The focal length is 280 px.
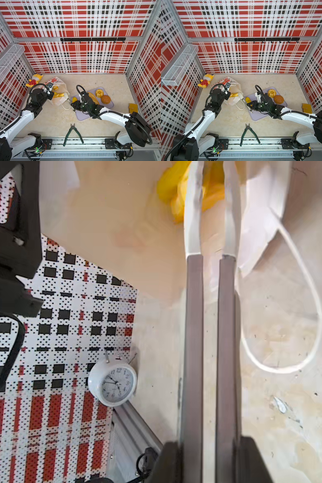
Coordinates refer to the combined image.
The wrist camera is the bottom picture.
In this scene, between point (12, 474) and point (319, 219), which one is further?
point (12, 474)

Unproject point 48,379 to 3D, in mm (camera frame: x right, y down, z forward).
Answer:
(-228, 111, 635)

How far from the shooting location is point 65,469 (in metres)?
0.69

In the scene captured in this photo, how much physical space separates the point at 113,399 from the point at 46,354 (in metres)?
0.17

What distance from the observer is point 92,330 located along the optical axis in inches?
25.79

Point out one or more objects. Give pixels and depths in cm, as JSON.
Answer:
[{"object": "yellow bread", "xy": [175, 186], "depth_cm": 28.2}]

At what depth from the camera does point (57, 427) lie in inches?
25.98

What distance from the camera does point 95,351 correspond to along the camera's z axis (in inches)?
26.20

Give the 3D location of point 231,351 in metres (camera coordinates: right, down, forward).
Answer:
(0.023, 0.009, 0.086)

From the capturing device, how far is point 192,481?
8.0 cm

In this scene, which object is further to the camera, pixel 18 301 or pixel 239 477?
pixel 18 301

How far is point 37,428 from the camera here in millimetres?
643

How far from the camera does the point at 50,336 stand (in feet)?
2.04

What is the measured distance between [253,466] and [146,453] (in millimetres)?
455

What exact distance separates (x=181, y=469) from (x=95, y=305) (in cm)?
58.9

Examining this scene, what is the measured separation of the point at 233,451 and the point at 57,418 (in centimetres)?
64.5

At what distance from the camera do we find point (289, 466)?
242 millimetres

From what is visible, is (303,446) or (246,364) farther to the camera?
(246,364)
